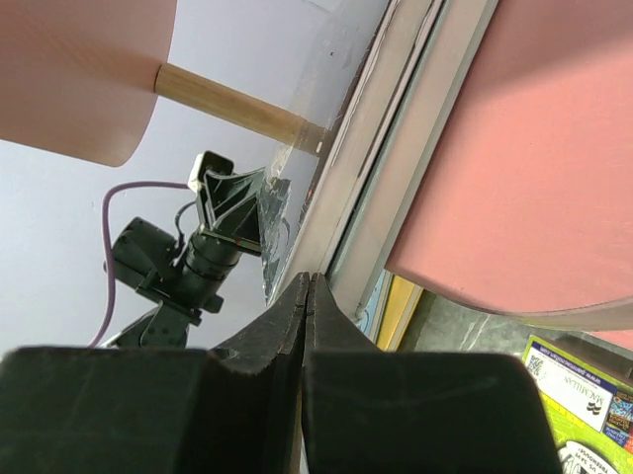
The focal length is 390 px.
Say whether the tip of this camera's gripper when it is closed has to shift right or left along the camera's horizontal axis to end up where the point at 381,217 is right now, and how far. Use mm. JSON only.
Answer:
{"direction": "right", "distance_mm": 27}

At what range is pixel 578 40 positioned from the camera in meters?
0.096

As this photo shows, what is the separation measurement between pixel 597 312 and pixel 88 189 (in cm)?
75.0

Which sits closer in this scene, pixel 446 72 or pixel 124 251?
pixel 446 72

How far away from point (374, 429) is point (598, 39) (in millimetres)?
104

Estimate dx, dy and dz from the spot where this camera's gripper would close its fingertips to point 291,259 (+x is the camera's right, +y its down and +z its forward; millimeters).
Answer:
(-8, -9, 5)

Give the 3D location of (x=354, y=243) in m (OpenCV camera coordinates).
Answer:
(0.011, 0.003, 0.149)

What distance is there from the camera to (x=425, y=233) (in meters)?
0.135

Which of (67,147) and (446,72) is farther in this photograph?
(67,147)

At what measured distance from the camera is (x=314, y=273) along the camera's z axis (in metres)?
0.151

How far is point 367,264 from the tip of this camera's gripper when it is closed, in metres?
0.023

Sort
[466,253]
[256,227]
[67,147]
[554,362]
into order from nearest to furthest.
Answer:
[466,253], [67,147], [554,362], [256,227]

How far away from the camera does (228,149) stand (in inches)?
26.64

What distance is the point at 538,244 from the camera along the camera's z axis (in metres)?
0.087

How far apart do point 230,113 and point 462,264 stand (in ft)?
1.000

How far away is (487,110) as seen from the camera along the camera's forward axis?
125 mm

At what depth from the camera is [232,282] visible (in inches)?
27.75

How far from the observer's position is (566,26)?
101mm

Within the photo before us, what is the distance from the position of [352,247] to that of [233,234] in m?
0.250

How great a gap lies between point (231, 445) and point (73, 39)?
21.7 centimetres

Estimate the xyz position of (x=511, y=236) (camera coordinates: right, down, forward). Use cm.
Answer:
(4.6, 0.0, 9.5)

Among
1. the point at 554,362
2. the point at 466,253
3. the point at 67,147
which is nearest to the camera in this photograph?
the point at 466,253

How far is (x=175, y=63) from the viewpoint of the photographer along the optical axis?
2.096ft

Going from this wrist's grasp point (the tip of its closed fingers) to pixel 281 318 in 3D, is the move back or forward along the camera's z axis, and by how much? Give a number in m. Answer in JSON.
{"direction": "back", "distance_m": 0.052}

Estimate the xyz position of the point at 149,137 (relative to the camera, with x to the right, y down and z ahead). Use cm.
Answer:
(-29.0, -16.3, 64.4)

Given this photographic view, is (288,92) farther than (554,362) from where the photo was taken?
Yes

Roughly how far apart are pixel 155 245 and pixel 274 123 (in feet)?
0.625
